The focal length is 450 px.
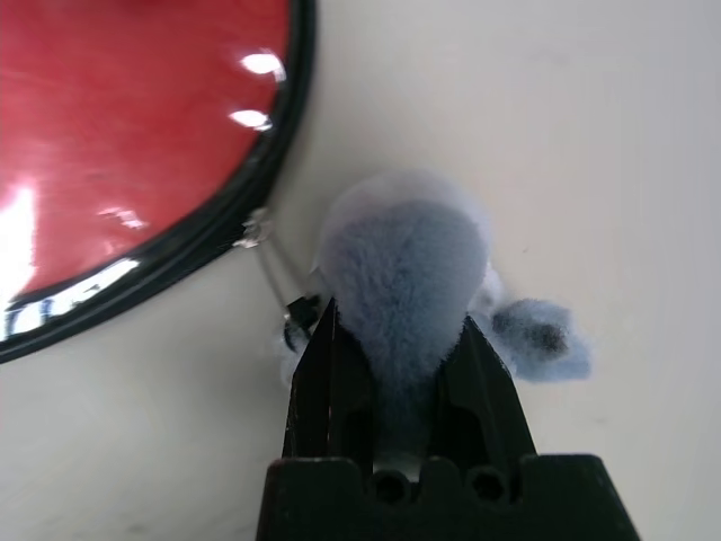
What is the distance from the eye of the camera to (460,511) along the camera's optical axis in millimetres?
61

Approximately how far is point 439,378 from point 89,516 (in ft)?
0.39

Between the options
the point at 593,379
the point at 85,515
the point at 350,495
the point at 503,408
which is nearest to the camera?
the point at 350,495

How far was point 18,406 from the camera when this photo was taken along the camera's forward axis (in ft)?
0.40

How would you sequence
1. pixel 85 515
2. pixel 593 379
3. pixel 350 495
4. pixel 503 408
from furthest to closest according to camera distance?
pixel 593 379, pixel 85 515, pixel 503 408, pixel 350 495

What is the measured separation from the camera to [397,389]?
98 millimetres

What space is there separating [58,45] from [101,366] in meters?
0.09

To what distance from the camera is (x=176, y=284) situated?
0.443 ft

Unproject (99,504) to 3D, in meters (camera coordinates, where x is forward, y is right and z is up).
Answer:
(0.134, -0.078, -0.071)

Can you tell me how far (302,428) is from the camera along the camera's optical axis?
0.08m

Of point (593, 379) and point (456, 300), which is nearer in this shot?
point (456, 300)

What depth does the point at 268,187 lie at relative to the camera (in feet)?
0.46

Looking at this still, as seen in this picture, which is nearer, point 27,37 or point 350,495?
point 350,495

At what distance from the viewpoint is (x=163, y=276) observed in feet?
0.43

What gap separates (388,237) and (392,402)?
3.8cm

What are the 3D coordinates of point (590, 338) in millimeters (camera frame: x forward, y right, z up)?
(208, 112, -32)

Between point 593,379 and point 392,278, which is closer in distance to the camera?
point 392,278

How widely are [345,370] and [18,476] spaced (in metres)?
0.10

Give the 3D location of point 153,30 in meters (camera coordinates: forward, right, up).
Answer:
(0.116, -0.053, 0.064)

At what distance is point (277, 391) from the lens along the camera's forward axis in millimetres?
152

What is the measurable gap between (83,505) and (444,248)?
0.13 metres

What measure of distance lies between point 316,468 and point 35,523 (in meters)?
0.12

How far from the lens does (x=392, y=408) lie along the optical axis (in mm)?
97
